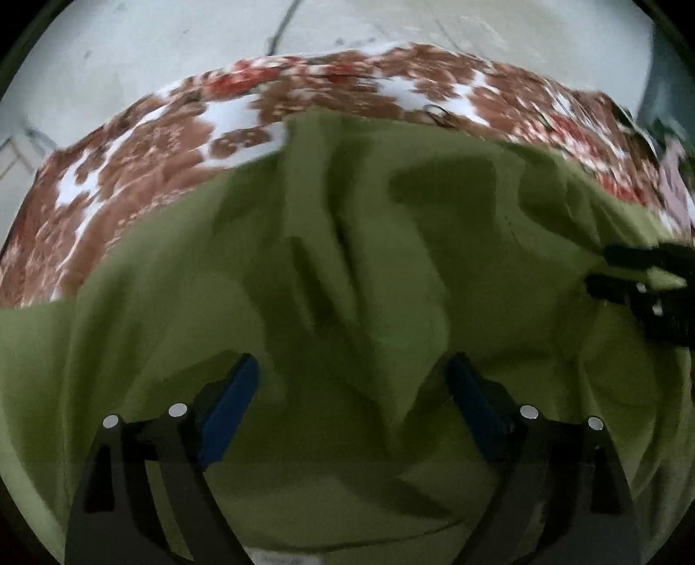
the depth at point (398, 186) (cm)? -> 12.5 cm, roughly.
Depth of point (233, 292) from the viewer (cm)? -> Close to 12.9 cm.
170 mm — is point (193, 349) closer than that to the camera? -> yes
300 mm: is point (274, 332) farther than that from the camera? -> no
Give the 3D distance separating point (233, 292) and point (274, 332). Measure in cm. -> Just about 3.2 cm.
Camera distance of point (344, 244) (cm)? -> It's 10.3 cm away.
